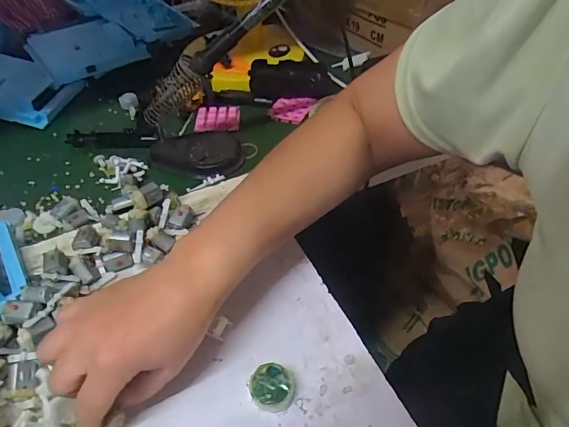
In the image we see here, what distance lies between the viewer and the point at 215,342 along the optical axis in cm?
33.4

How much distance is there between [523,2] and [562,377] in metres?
0.204

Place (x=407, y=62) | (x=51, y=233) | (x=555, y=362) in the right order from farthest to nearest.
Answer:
(x=51, y=233) → (x=407, y=62) → (x=555, y=362)

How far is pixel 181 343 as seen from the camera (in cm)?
26.8

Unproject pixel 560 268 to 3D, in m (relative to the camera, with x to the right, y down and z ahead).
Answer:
(0.148, 0.030, 0.220)

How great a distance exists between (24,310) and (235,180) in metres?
0.240

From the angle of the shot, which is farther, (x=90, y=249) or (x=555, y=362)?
(x=90, y=249)

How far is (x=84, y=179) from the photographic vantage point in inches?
19.05

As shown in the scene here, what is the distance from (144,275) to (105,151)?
29.3 cm

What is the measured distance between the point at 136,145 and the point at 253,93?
0.181 metres

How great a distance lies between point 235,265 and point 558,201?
200 mm

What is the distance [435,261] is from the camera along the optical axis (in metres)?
0.785

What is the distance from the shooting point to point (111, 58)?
25.15 inches

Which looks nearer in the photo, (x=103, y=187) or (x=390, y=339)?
(x=103, y=187)

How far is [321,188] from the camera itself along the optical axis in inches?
13.34

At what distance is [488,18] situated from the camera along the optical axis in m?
0.241

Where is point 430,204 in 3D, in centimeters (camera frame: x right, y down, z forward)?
(26.3, -1.3, 74.6)

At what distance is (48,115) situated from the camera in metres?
0.569

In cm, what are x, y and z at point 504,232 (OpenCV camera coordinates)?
(43.7, 4.1, 81.8)

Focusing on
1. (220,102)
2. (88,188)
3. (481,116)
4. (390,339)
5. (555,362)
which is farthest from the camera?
(390,339)

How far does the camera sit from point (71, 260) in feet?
1.208

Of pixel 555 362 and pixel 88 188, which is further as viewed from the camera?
pixel 88 188

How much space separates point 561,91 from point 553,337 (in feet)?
0.437
